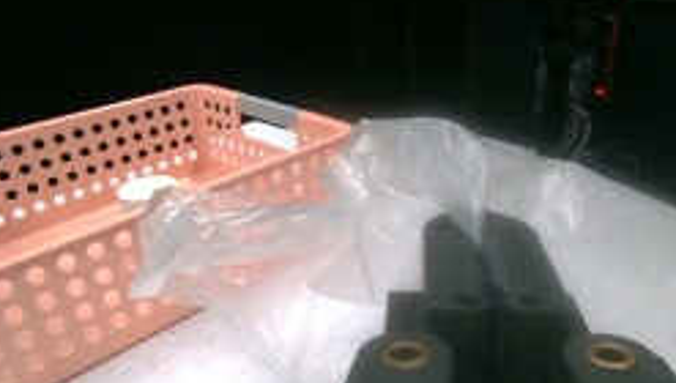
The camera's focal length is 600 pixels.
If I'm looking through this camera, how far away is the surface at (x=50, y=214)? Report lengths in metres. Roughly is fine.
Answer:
approx. 0.50 metres
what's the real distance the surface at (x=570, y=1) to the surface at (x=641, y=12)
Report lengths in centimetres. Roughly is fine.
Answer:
approx. 13 centimetres
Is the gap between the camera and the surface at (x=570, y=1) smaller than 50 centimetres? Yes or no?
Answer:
no
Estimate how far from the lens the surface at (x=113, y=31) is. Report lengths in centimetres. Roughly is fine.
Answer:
approx. 119 centimetres
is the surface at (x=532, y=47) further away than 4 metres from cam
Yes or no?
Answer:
no
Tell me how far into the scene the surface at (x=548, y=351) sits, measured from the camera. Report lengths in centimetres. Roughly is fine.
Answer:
approx. 7 centimetres
